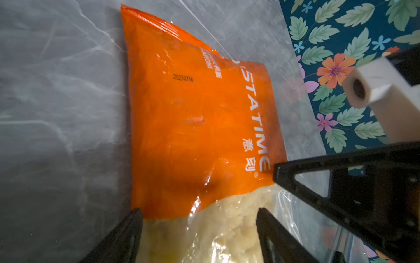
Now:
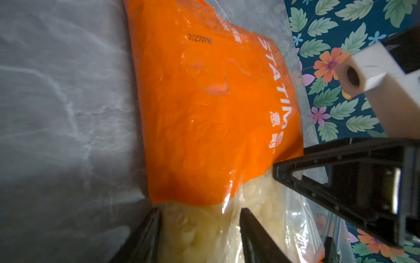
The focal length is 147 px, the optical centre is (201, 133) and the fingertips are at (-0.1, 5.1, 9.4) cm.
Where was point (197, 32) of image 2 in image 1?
[181, 72]
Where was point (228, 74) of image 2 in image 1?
[205, 107]
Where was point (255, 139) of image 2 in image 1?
[226, 163]
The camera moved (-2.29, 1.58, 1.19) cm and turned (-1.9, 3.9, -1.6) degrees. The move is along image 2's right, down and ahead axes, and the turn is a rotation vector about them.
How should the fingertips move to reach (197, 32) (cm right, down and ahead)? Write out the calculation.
In image 1: (181, 72)
Lens distortion: small
With the camera's turn undone = (181, 72) rotated by (1.9, -3.9, 1.6) degrees = (172, 65)
Parallax in y = 65 − 32 = 33 px
Pixels from centre = 65 − 133 = -68 px
Depth = (focal length × move down − pixels from centre × move ahead) ÷ parallax = (147 × 1.58 − (-68) × 1.19) ÷ 33 = (232.26 − (-80.92)) ÷ 33 = 313.18 ÷ 33 = 9.5 cm
Right of the camera ≈ -0.3 cm
Down from the camera ≈ -6.1 cm
From the fingertips = (right, down, depth) − fingertips = (-0.3, -6.1, 9.5) − (-0.1, 5.1, 9.4) = (-0.2, -11.2, 0.1) cm
Would the fingertips close on that exact spot? no
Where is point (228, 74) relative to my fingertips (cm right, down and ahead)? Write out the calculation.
In image 1: (205, 107)
Lens distortion: small
With the camera's turn undone = (205, 107) rotated by (1.9, -3.9, 1.6) degrees = (196, 102)
Parallax in x = 196 − 228 = -32 px
Pixels from centre = 196 − 201 = -5 px
Depth = (focal length × move right − pixels from centre × move ahead) ÷ parallax = (147 × (-2.29) − (-5) × 1.19) ÷ (-32) = (-336.63 − (-5.95)) ÷ (-32) = -330.68 ÷ (-32) = 10.3 cm
Right of the camera ≈ 1.9 cm
Down from the camera ≈ -3.9 cm
From the fingertips = (right, down, depth) − fingertips = (1.9, -3.9, 10.3) − (-0.1, 5.1, 9.4) = (2.0, -9.0, 0.9) cm
Would the fingertips close on that exact spot? no
